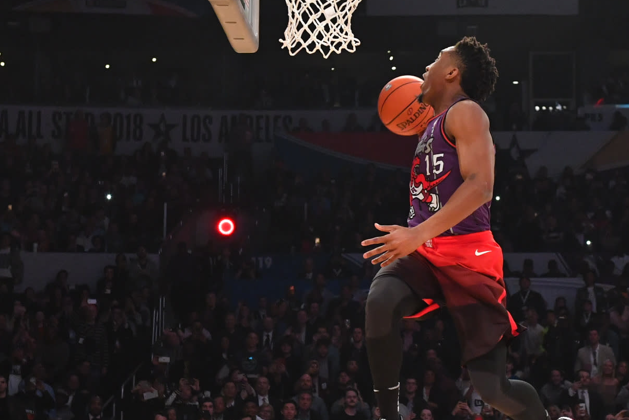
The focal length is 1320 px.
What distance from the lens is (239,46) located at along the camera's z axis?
7.90 meters

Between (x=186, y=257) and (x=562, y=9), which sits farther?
(x=562, y=9)

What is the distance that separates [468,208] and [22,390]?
12.9m

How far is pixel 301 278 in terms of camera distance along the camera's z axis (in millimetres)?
21223

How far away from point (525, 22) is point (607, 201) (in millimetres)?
8135

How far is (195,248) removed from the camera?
2279 cm

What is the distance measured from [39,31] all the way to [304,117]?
7747mm

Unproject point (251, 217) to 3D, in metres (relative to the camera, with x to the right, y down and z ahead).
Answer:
(-1.10, 0.13, 23.57)

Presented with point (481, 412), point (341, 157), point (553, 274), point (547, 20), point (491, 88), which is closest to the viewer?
point (491, 88)

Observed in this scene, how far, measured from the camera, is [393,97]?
6.51m

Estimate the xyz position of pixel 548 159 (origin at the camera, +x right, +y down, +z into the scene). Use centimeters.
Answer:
(451, -98, 2523)

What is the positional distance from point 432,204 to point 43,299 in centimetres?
1535

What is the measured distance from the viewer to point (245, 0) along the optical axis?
7.67 meters

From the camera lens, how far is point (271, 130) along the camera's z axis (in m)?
26.0

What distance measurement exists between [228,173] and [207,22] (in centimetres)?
721

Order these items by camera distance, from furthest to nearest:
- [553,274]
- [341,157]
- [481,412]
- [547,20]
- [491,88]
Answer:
[547,20], [341,157], [553,274], [481,412], [491,88]

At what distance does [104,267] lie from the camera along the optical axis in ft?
72.1

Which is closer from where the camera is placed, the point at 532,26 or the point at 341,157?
the point at 341,157

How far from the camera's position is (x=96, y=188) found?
24155mm

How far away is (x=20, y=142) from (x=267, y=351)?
29.4 ft

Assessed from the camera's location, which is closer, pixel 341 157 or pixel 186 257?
pixel 186 257

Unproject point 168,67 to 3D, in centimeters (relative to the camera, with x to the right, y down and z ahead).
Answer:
(-339, -334, 3155)

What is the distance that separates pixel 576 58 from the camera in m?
30.4
